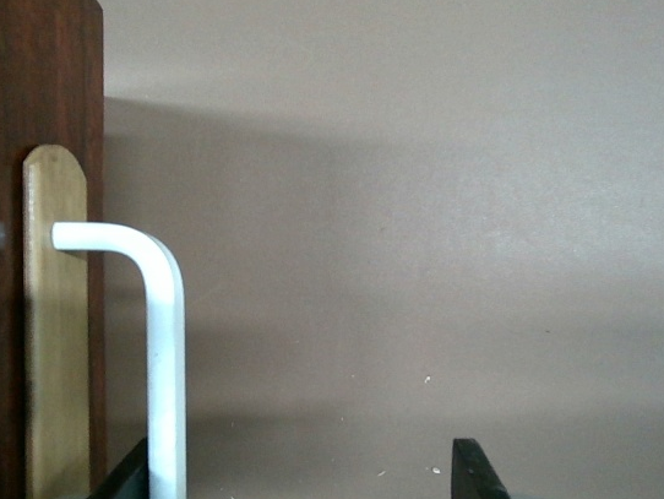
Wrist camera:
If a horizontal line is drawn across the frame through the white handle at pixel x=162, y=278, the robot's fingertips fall below it.
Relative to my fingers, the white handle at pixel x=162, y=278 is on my left.
